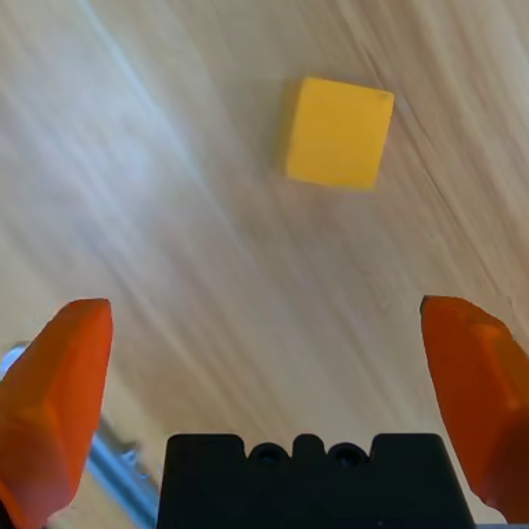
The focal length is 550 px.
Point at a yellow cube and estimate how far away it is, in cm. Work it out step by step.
Pixel: (337, 132)
Edge pixels: (324, 186), (342, 82)
Span in the image = sqrt((342 - 324)^2 + (186 - 82)^2) = 106 px
Real span: about 4.2 cm
Depth = focal length * real span / span in the image = 550 * 4.2 / 106 = 21.8 cm
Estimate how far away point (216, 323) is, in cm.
28.4
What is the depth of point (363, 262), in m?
0.28
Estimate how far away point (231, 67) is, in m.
0.25
